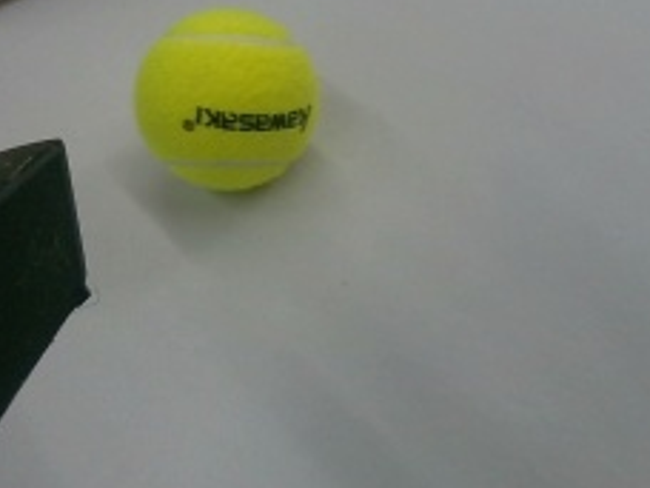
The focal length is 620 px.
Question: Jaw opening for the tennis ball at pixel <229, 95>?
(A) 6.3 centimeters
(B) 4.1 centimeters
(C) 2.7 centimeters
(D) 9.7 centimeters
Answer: (A) 6.3 centimeters

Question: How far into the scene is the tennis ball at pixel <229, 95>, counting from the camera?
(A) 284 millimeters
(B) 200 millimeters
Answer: (B) 200 millimeters

